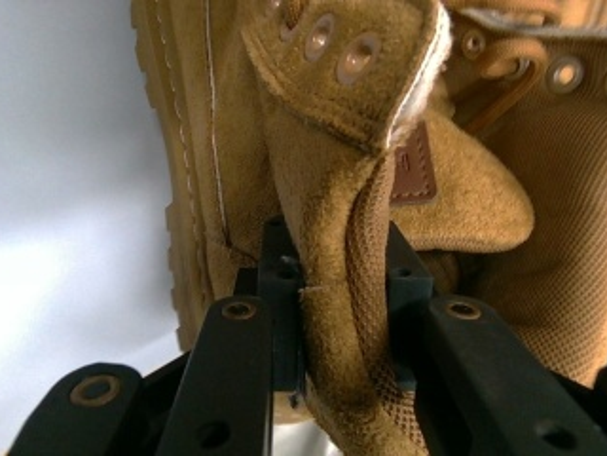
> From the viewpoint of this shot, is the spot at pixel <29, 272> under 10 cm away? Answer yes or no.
no
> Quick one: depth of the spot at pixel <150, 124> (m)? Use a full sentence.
The spot at pixel <150, 124> appears at a camera distance of 0.214 m.
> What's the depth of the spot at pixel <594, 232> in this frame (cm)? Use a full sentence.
The camera sees the spot at pixel <594, 232> at a depth of 12.5 cm.
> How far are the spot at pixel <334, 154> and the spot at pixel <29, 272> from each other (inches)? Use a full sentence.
The Euclidean distance from the spot at pixel <334, 154> to the spot at pixel <29, 272> measures 7.2 in.
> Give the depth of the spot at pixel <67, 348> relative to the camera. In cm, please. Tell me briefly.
The spot at pixel <67, 348> sits 21.0 cm from the camera.
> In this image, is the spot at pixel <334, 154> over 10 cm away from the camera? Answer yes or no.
no
